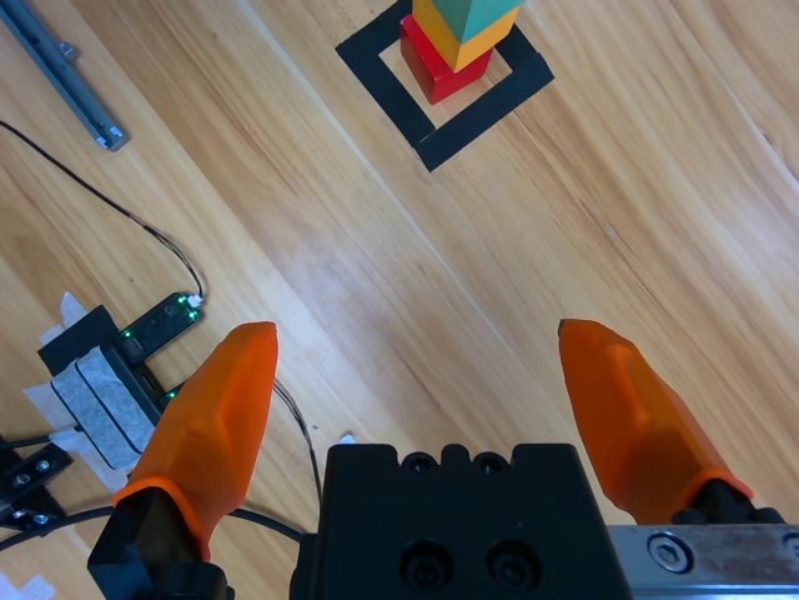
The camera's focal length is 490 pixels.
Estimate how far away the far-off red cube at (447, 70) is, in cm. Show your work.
Real size: about 4.8 cm
Edge pixels: (402, 51), (474, 81)
Size in the image = sqrt((474 - 402)^2 + (81 - 51)^2) = 78 px
Depth = focal length * real size / size in the image = 490 * 4.8 / 78 = 30.2 cm
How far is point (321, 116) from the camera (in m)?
0.320
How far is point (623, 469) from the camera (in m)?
0.110
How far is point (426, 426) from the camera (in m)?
0.333
